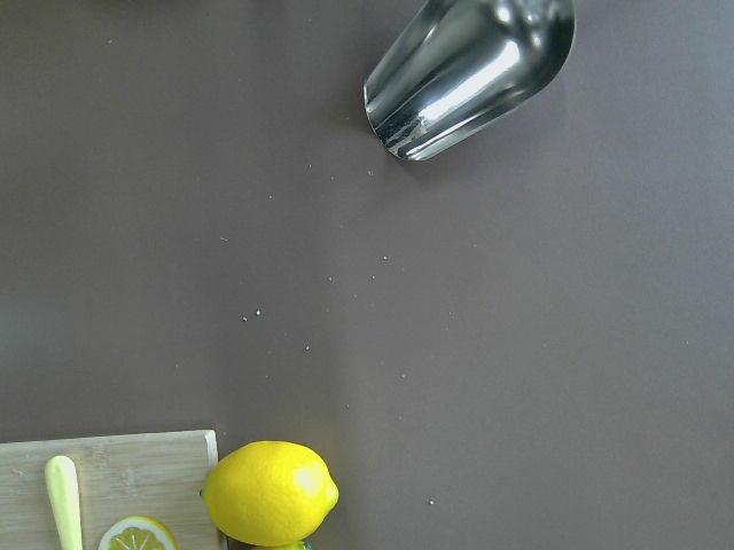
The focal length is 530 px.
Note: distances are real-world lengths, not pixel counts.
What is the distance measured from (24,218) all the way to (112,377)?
0.142m

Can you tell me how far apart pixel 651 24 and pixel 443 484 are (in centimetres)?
35.8

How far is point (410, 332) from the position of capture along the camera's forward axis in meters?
0.386

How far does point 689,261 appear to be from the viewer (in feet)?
1.211

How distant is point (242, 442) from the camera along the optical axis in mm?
397

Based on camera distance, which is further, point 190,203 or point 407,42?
point 190,203

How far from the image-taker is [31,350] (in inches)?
16.17

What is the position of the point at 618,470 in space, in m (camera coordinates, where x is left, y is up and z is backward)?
(-0.177, -0.140, -0.375)

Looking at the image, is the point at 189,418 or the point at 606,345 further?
the point at 189,418

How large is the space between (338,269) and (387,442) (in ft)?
0.432

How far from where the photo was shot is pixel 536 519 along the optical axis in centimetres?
38.0

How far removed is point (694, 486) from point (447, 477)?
0.564 feet

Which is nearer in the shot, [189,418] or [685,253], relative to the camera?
[685,253]

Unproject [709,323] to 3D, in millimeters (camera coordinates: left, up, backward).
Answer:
(-237, -35, -368)

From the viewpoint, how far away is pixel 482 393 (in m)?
0.382

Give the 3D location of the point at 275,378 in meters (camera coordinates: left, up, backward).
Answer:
(0.069, -0.079, -0.395)

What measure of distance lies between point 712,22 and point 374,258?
0.940ft

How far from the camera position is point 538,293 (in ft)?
1.240

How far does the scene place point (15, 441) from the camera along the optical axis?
41.3 cm

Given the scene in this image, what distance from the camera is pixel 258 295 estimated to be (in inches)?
15.56

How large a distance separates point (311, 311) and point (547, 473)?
0.677ft
